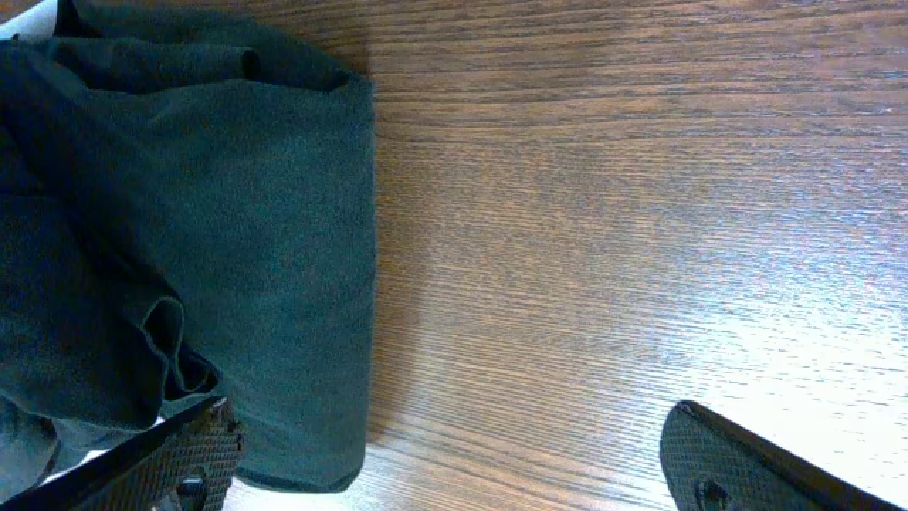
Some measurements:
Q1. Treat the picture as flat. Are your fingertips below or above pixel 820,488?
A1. The fingertips appear above pixel 820,488 in the picture.

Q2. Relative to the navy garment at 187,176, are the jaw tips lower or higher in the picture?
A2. The jaw tips are lower in the picture.

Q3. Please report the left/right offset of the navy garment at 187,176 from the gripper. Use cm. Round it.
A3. Lining my fingers up with the navy garment at 187,176 takes a sideways move of 9 centimetres left.

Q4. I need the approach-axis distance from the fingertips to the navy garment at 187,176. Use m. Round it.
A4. Along the tool axis, the navy garment at 187,176 sits beyond the tool tip by 0.09 metres.

